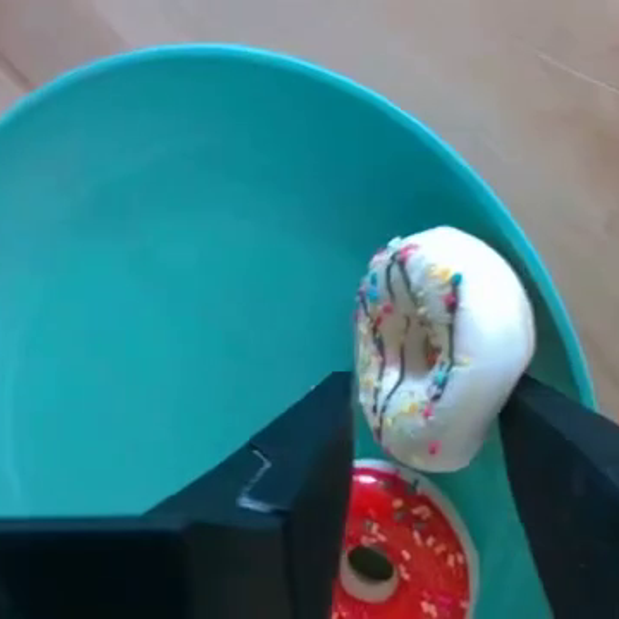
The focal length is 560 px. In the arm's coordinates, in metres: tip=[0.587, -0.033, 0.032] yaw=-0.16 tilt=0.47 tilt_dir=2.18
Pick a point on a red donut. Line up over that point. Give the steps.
Red donut: pixel (408, 549)
Spot straight below the gripper: (438, 401)
Error right in the picture ≈ -0.009 m
Error up in the picture ≈ -0.035 m
Picture right, in the arm's axes = (cos(yaw), sin(yaw)) = (cos(-0.16), sin(-0.16)) = (0.987, -0.159)
Picture up, in the arm's axes = (-sin(yaw), cos(yaw)) = (0.159, 0.987)
Move = error right × picture right + error up × picture up = -0.009 × (0.987, -0.159) + (-0.035) × (0.159, 0.987) = (-0.014, -0.033) m
New position = tip + move = (0.587, -0.033) + (-0.014, -0.033) = (0.573, -0.066) m
Distance to move = √((-0.014)² + (-0.033)²) = 0.036 m
Lined up already (within 0.02 m)? 0.036 ≥ 0.02, so no
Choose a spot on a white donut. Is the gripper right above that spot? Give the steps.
White donut: pixel (446, 329)
Spot straight below the gripper: (438, 401)
Error right in the picture ≈ 0.006 m
Error up in the picture ≈ 0.015 m
Picture right, in the arm's axes = (cos(yaw), sin(yaw)) = (cos(-0.16), sin(-0.16)) = (0.987, -0.159)
Picture up, in the arm's axes = (-sin(yaw), cos(yaw)) = (0.159, 0.987)
Move = error right × picture right + error up × picture up = 0.006 × (0.987, -0.159) + 0.015 × (0.159, 0.987) = (0.008, 0.014) m
New position = tip + move = (0.587, -0.033) + (0.008, 0.014) = (0.595, -0.019) m
Distance to move = √(0.008² + 0.014²) = 0.016 m
Lined up (within 0.02 m)? 0.016 < 0.02, so yes
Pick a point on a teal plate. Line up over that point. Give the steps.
Teal plate: pixel (155, 222)
Spot straight below the gripper: (438, 401)
Error right in the picture ≈ -0.087 m
Error up in the picture ≈ 0.042 m
Picture right, in the arm's axes = (cos(yaw), sin(yaw)) = (cos(-0.16), sin(-0.16)) = (0.987, -0.159)
Picture up, in the arm's axes = (-sin(yaw), cos(yaw)) = (0.159, 0.987)
Move = error right × picture right + error up × picture up = -0.087 × (0.987, -0.159) + 0.042 × (0.159, 0.987) = (-0.079, 0.055) m
New position = tip + move = (0.587, -0.033) + (-0.079, 0.055) = (0.508, 0.022) m
Distance to move = √((-0.079)² + 0.055²) = 0.096 m
Lined up already (within 0.02 m)? 0.096 ≥ 0.02, so no
